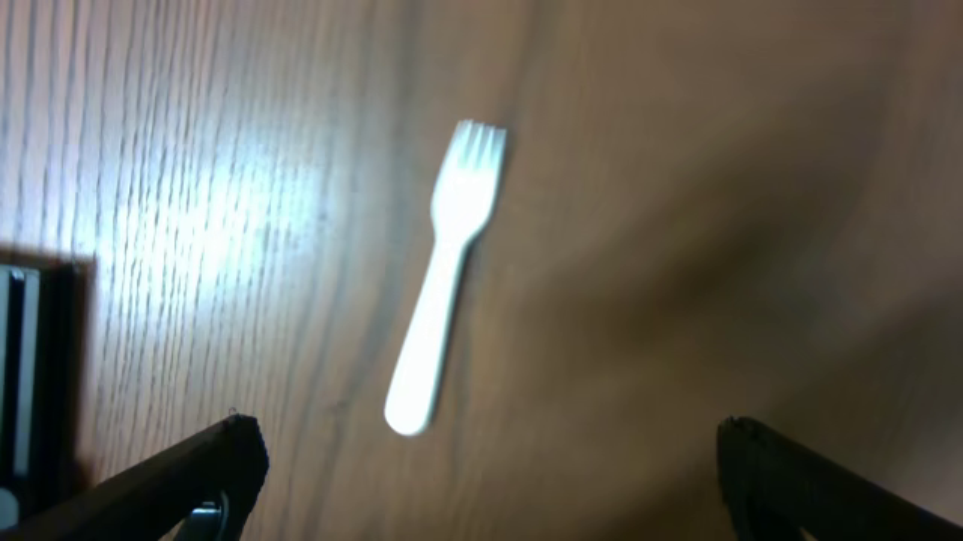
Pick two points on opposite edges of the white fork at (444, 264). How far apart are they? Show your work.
True size ≈ 16.4 cm
Edge pixels: (399, 433), (483, 125)
Apparent size = √((483 − 399)² + (433 − 125)²) = 319 px
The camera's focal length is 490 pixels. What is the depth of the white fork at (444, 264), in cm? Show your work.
Distance from the camera = focal length × true size / apparent size = 490 × 16.4 / 319 = 25.2 cm
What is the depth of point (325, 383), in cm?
25.5
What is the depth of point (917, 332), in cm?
26.4
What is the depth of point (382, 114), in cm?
23.4
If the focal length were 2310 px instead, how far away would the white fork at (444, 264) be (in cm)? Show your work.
Distance from the camera = focal length × true size / apparent size = 2310 × 16.4 / 319 = 118.8 cm
